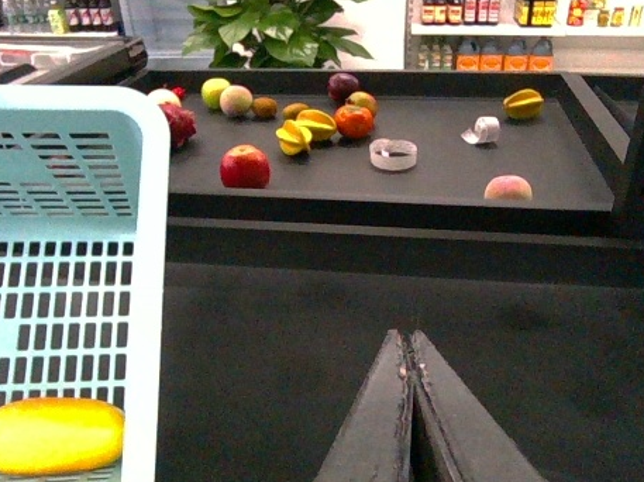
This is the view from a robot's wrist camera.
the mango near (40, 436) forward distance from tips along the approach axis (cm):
20.1
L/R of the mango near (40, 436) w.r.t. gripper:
left
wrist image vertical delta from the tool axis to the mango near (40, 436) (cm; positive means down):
+27.9
